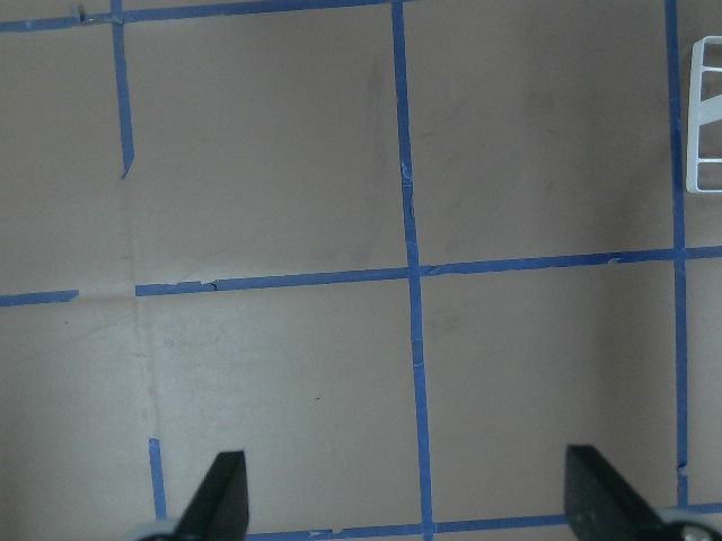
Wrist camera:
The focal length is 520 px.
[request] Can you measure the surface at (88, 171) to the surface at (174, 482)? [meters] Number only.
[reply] 0.293
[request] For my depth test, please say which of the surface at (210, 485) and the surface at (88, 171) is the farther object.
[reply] surface at (88, 171)
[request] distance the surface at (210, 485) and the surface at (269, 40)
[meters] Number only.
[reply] 0.419
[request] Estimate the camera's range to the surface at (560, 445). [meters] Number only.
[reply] 0.481
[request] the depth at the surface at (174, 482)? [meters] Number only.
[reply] 0.485
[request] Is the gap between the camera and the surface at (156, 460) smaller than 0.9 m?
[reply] Yes.
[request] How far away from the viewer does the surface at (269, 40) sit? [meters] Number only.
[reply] 0.456
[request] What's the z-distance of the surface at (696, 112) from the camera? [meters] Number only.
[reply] 0.450
